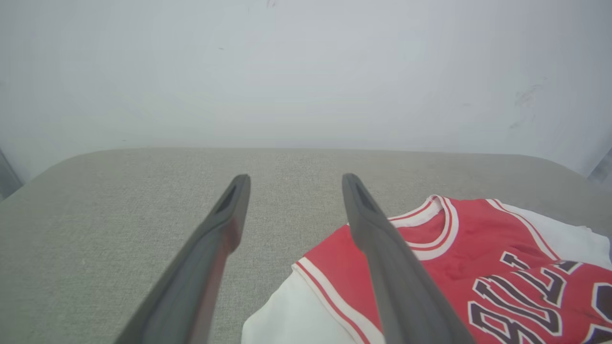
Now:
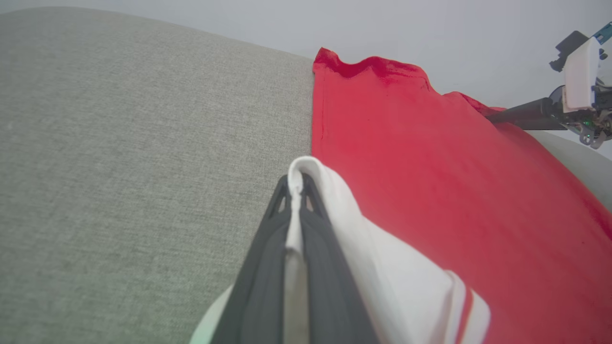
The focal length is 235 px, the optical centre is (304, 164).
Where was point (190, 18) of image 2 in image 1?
[182, 134]
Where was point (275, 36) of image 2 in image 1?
[249, 132]
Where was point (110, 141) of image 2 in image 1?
[146, 258]
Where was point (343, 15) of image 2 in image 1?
[297, 107]
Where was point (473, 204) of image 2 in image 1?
hidden
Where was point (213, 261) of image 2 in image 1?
[218, 321]
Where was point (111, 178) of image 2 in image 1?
[151, 283]
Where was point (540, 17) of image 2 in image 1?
[449, 68]
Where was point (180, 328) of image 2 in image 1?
out of view
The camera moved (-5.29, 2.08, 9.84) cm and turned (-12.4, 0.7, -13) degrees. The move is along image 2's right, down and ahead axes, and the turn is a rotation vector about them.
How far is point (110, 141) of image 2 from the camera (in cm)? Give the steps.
Match in image 1: (146, 258)
Lens distortion: small
With the camera's turn undone = (146, 258) rotated by (12.4, -0.7, 13) degrees = (138, 168)
Parallax in x = 138 − 110 = 28 px
Pixels from centre = 138 − 304 = -166 px
Depth = (focal length × move right − pixels from centre × move ahead) ÷ parallax = (235 × (-5.29) − (-166) × 9.84) ÷ 28 = (-1243.15 − (-1633.44)) ÷ 28 = 390.29 ÷ 28 = 13.9 cm
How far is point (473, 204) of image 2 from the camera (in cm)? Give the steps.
Match in image 1: hidden, so can't triangulate
Estimated depth ≈ 18.9 cm
